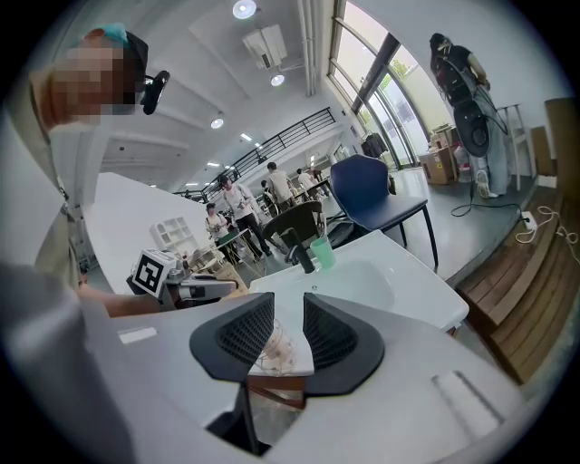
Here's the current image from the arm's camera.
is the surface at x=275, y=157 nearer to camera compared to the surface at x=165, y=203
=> No.
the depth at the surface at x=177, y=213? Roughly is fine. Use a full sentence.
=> The camera sees the surface at x=177, y=213 at a depth of 11 feet.
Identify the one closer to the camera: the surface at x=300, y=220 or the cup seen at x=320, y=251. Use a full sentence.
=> Depth-wise, of the surface at x=300, y=220 and the cup seen at x=320, y=251, the nearer is the cup seen at x=320, y=251.
